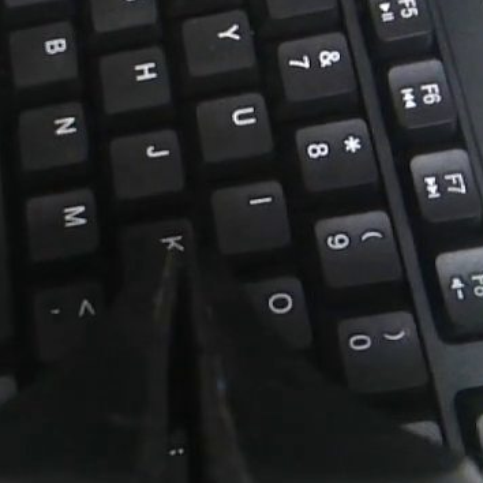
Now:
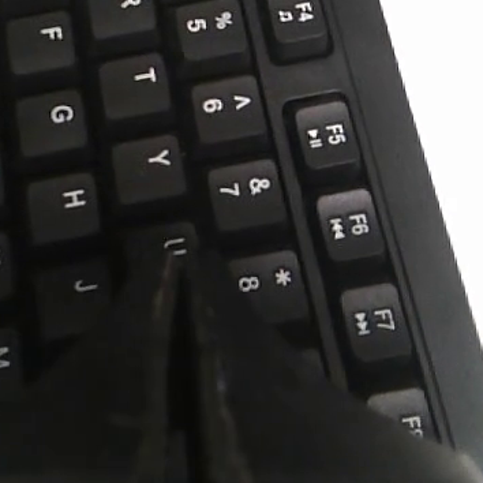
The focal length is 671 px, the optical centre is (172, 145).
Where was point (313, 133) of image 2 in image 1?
[384, 6]
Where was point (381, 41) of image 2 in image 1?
out of view
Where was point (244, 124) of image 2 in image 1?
[315, 0]
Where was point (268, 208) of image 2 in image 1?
[338, 79]
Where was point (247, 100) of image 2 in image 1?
out of view
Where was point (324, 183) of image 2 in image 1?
[395, 56]
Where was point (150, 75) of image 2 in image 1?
out of view
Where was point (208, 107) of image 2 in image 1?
out of view
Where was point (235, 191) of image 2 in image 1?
[305, 64]
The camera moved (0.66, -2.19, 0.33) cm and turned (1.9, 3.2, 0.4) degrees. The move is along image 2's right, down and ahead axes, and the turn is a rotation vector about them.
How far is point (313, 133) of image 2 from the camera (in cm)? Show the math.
In image 1: (384, 6)
Lens distortion: small
Without the rotation = (384, 6) rotated by (-1.9, -3.2, -0.4) degrees = (341, 30)
Disparity in y = 30 − 133 = -103 px
Pixels from centre = 30 − 145 = -115 px
Depth = (focal length × move down − pixels from centre × move ahead) ÷ disparity = (671 × (-2.19) − (-115) × 0.33) ÷ (-103) = (-1469.49 − (-37.95)) ÷ (-103) = -1431.54 ÷ (-103) = 13.9 cm
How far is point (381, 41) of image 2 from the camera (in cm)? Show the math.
In image 1: out of view, so can't triangulate
Depth ≈ 14.9 cm
